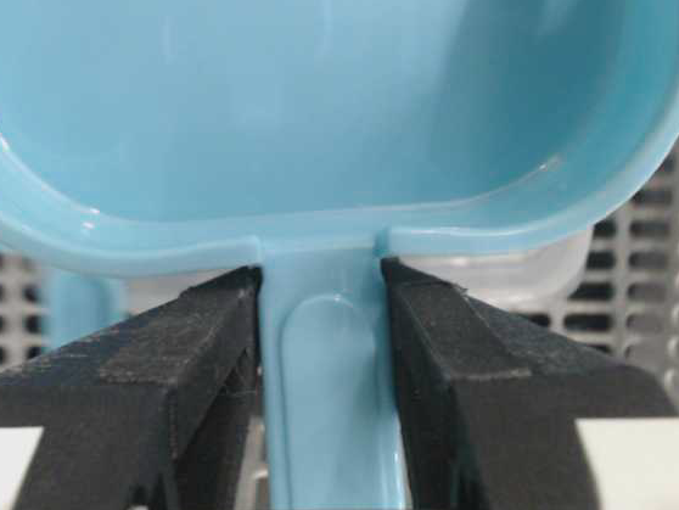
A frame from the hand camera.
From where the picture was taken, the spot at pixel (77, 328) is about 274 mm away.
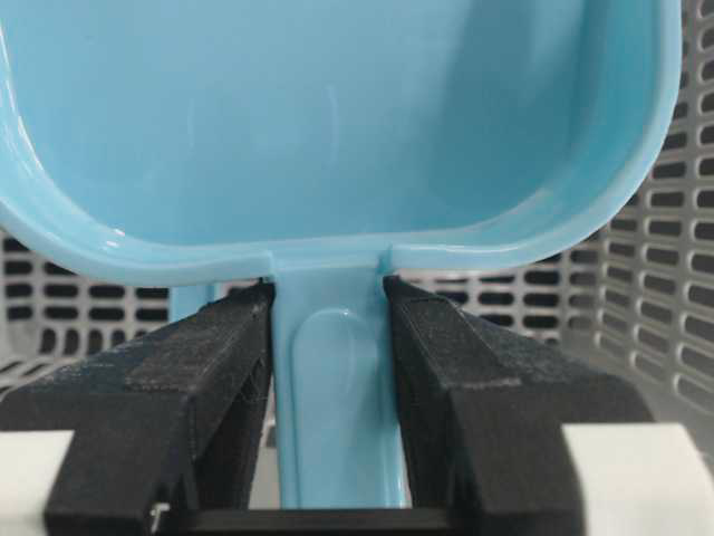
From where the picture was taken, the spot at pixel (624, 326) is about 412 mm away.
